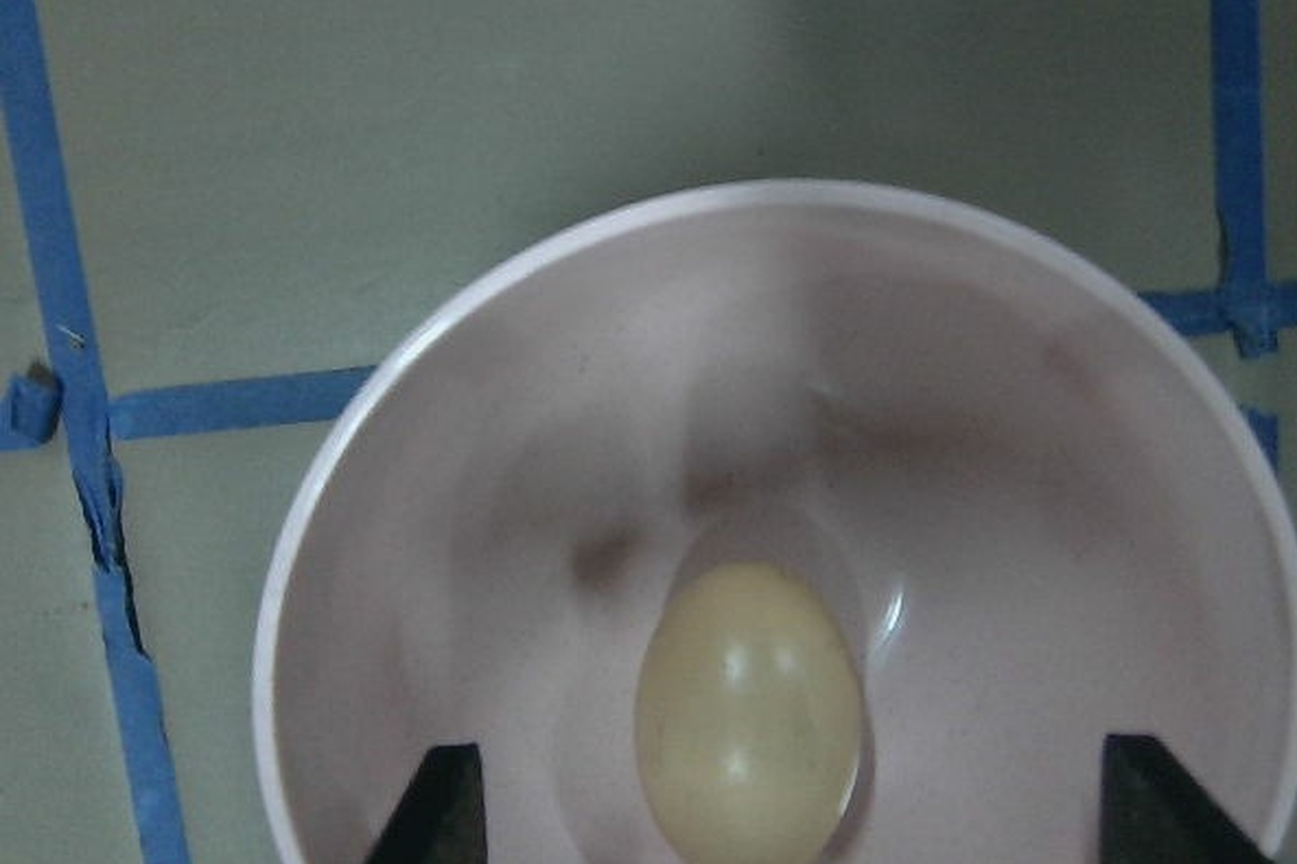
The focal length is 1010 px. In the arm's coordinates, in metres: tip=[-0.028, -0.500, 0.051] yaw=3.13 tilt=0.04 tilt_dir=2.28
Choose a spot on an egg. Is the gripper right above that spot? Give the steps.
Egg: pixel (746, 727)
Going straight down, the gripper lands at: (773, 716)
Gap right in the picture ≈ -0.004 m
Gap up in the picture ≈ -0.002 m
Picture right, in the arm's axes = (cos(yaw), sin(yaw)) = (cos(3.13), sin(3.13)) = (-1.000, 0.012)
Picture up, in the arm's axes = (-sin(yaw), cos(yaw)) = (-0.012, -1.000)
Move = gap right × picture right + gap up × picture up = -0.004 × (-1.000, 0.012) + (-0.002) × (-0.012, -1.000) = (0.004, 0.002) m
New position = tip + move = (-0.028, -0.500) + (0.004, 0.002) = (-0.024, -0.498) m
Distance to move = √(0.004² + 0.002²) = 0.004 m
Lined up (within 0.02 m)? 0.004 < 0.02, so yes
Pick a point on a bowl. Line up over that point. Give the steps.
Bowl: pixel (871, 390)
Going straight down, the gripper lands at: (773, 716)
Gap right in the picture ≈ 0.021 m
Gap up in the picture ≈ 0.055 m
Picture right, in the arm's axes = (cos(yaw), sin(yaw)) = (cos(3.13), sin(3.13)) = (-1.000, 0.012)
Picture up, in the arm's axes = (-sin(yaw), cos(yaw)) = (-0.012, -1.000)
Move = gap right × picture right + gap up × picture up = 0.021 × (-1.000, 0.012) + 0.055 × (-0.012, -1.000) = (-0.022, -0.055) m
New position = tip + move = (-0.028, -0.500) + (-0.022, -0.055) = (-0.050, -0.555) m
Distance to move = √((-0.022)² + (-0.055)²) = 0.059 m
Lined up before moving (within 0.02 m)? 0.059 ≥ 0.02, so no
